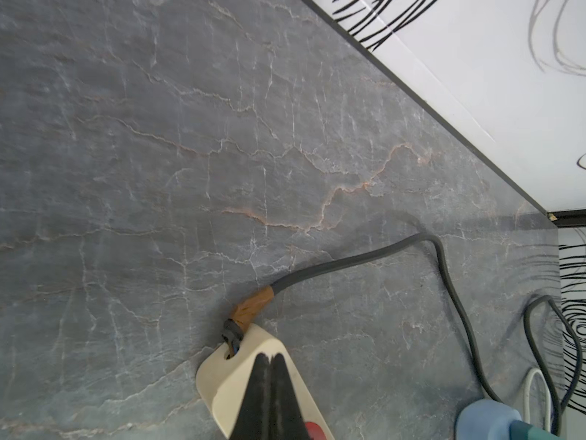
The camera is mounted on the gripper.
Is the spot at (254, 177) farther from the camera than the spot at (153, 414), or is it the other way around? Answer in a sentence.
In terms of distance to the camera, between the spot at (254, 177) and the spot at (153, 414) the larger belongs to the spot at (254, 177).
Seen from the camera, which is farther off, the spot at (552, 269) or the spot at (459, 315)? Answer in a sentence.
Of the spot at (552, 269) and the spot at (459, 315), the one with the larger depth is the spot at (552, 269).
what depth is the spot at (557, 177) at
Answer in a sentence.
The estimated depth of the spot at (557, 177) from the camera is 47.9 cm.
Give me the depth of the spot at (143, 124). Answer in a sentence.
The range from the camera to the spot at (143, 124) is 12.7 cm.
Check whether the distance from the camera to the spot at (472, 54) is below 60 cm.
Yes
